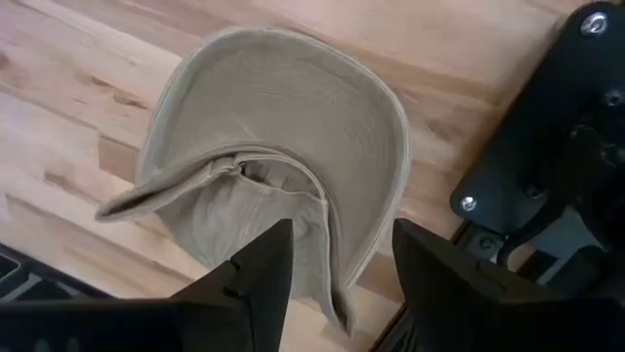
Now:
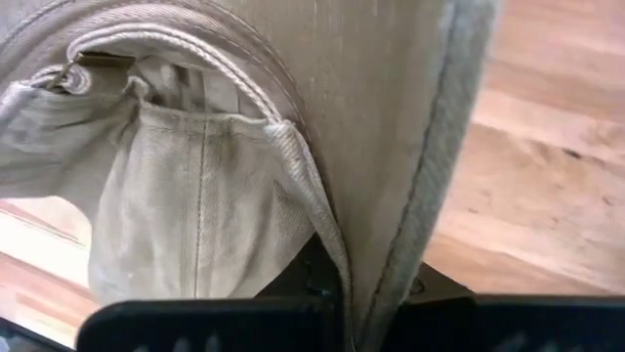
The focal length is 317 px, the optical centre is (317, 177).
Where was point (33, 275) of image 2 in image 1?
[80, 241]
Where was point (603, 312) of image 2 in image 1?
on the gripper
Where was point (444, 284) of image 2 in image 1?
on the gripper
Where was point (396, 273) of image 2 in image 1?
on the gripper
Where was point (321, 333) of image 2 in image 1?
on the gripper
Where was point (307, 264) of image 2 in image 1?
on the gripper
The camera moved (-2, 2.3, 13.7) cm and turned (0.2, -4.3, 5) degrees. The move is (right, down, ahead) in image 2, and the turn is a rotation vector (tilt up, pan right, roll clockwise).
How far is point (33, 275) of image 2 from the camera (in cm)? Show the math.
Same point in image 1: (80, 241)
Lens distortion: small
Without the rotation = (80, 241) rotated by (-0.2, 4.3, -5) degrees = (121, 257)
Parallax in x = 121 - 33 = 88 px
Pixels from centre = 121 - 317 = -196 px
Depth = (focal length * move right - pixels from centre * move ahead) / parallax = (317 * (-2) - (-196) * 13.7) / 88 = (-634 - (-2685.2)) / 88 = 2051.2 / 88 = 23.3 cm
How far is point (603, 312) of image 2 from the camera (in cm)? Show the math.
Same point in image 1: it moves with the camera, so can't triangulate
Estimated depth: about 3.5 cm
